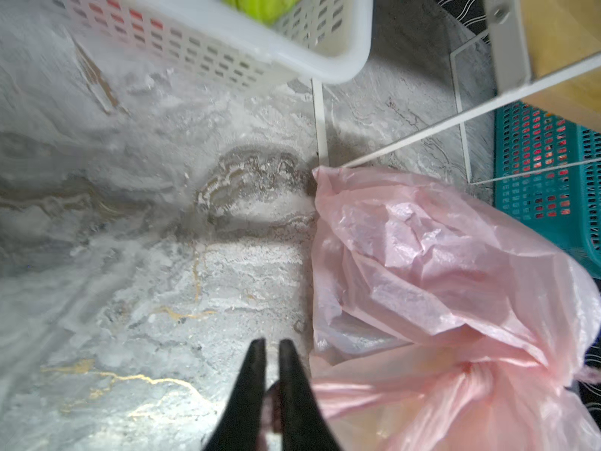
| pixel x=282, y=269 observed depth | 23 centimeters |
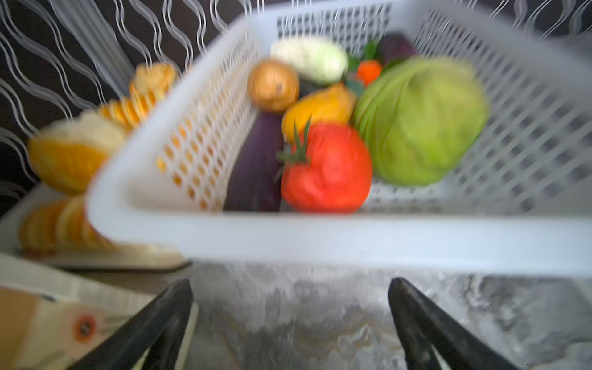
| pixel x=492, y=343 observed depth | 13 centimeters |
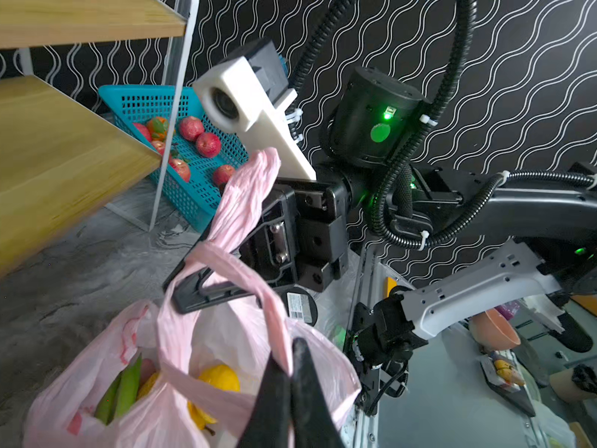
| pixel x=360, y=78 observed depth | 19 centimeters |
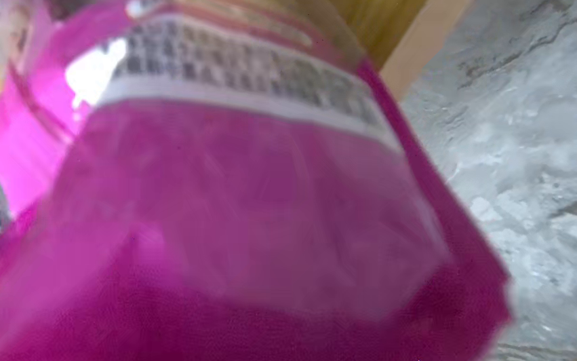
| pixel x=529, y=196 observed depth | 27 centimeters |
